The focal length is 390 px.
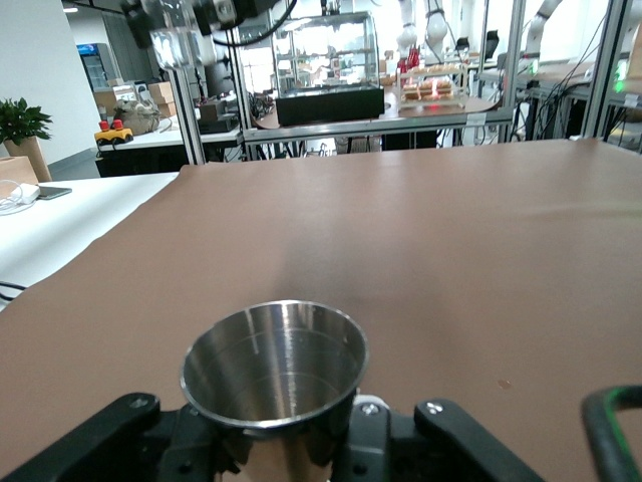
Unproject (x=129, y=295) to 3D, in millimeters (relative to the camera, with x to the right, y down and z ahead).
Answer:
(-276, 71, 549)

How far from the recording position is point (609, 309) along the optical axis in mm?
432

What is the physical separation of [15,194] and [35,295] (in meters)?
0.635

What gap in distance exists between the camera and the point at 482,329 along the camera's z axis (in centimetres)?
42.2

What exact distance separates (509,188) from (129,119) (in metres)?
1.796

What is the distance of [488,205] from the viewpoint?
2.396 ft

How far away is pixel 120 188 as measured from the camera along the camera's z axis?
3.613 ft

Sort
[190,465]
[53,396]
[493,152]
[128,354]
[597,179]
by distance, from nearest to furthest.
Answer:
[190,465]
[53,396]
[128,354]
[597,179]
[493,152]

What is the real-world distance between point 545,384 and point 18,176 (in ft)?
4.605

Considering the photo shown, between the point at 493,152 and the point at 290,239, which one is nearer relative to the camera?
the point at 290,239

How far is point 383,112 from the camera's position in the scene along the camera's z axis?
5.734 feet

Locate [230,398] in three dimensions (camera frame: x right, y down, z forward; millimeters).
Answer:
(-39, 64, 162)

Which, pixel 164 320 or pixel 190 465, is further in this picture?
pixel 164 320

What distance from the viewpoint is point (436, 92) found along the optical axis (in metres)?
1.857

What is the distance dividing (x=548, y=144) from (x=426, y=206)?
0.580 metres

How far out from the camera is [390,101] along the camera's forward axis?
2178 mm

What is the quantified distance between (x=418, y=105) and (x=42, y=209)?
161.1cm

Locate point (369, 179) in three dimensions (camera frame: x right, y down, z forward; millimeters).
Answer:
(109, -158, 931)

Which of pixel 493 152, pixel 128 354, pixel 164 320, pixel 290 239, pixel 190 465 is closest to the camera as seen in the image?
pixel 190 465

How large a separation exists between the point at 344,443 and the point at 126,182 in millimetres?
1221

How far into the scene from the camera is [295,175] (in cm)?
102.2

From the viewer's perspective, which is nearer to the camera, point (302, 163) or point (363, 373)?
point (363, 373)

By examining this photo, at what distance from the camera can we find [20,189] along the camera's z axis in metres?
1.012
